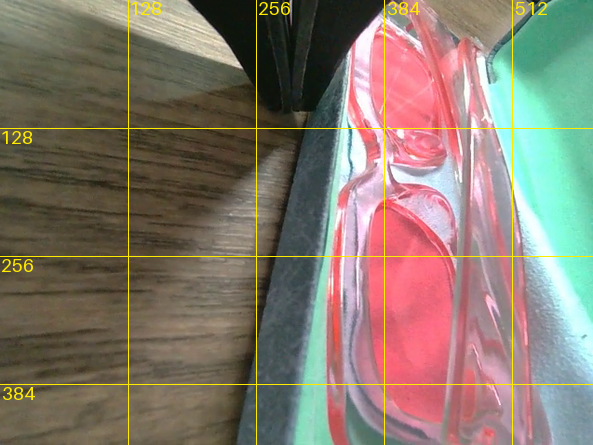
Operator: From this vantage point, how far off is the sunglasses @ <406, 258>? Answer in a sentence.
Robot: In camera coordinates, the sunglasses @ <406, 258> have a depth of 8.7 cm.
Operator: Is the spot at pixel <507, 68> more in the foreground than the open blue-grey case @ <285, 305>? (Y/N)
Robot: N.
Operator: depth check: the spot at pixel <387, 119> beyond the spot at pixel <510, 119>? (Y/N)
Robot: N.
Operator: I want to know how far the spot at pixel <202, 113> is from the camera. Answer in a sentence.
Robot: From the look of it, the spot at pixel <202, 113> is 8.0 cm from the camera.
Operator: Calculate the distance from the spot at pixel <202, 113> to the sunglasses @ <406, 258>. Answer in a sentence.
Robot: distance from the spot at pixel <202, 113> to the sunglasses @ <406, 258> is roughly 5.8 cm
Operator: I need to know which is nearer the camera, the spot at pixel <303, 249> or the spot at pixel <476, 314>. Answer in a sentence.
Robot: Between the spot at pixel <303, 249> and the spot at pixel <476, 314>, the one more in the foreground is the spot at pixel <303, 249>.
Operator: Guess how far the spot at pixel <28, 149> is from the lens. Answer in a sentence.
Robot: The spot at pixel <28, 149> has a depth from the camera of 5.7 cm.
